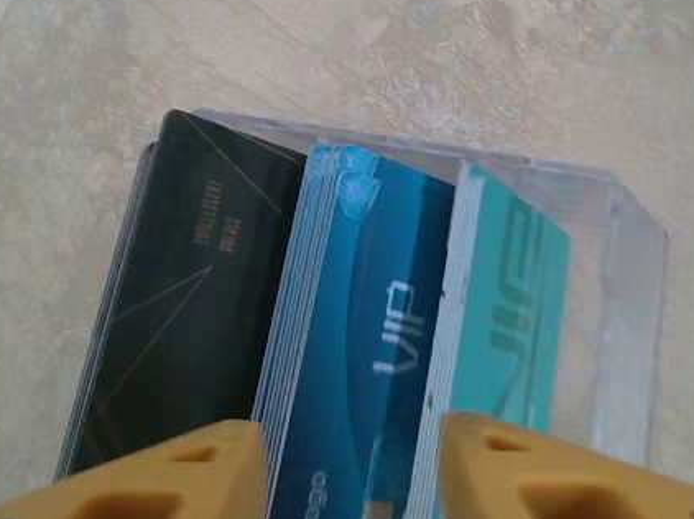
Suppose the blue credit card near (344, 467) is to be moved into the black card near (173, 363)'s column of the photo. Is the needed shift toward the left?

Yes

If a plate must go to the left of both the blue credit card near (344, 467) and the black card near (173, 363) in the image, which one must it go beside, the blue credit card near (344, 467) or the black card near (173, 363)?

The black card

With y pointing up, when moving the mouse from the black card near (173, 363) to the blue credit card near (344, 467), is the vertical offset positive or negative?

Negative

